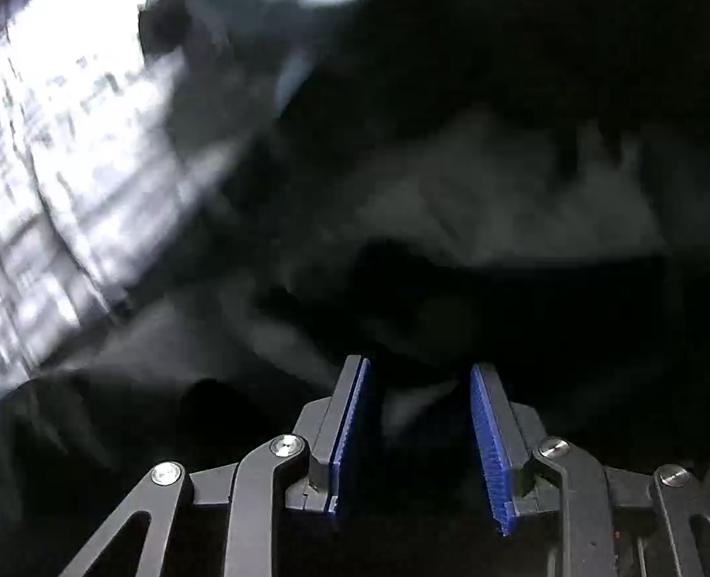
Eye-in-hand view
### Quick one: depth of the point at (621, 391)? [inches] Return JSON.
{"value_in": 4.5}

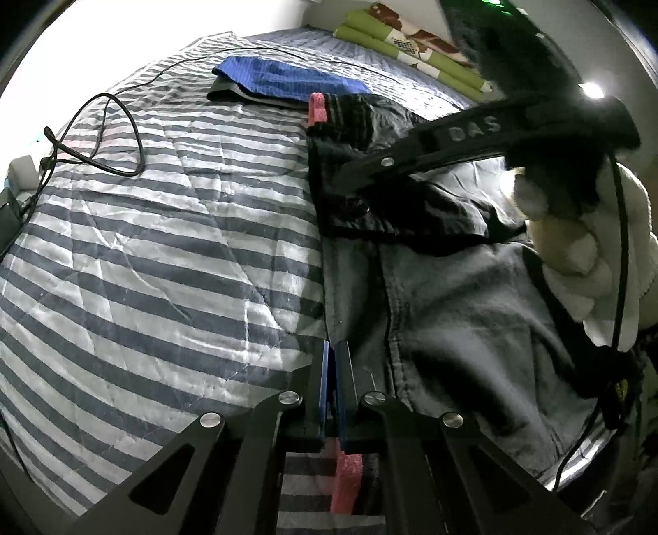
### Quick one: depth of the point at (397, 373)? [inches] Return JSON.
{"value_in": 5.9}

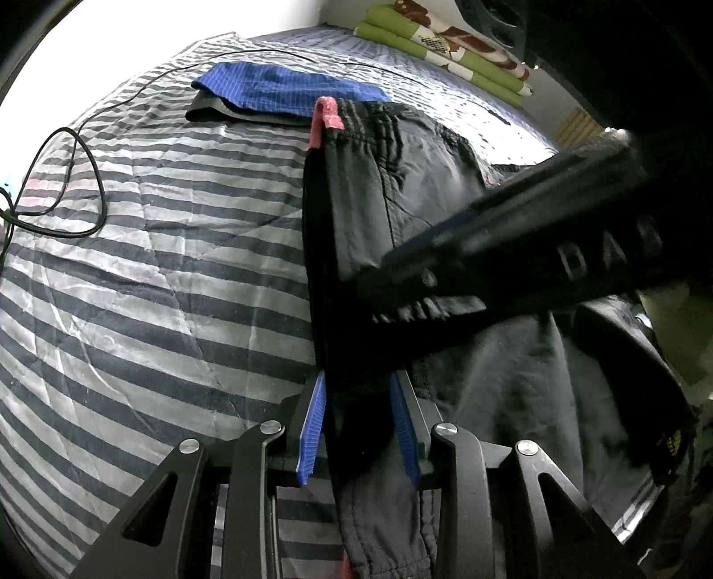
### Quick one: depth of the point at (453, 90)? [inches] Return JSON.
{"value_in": 21.4}

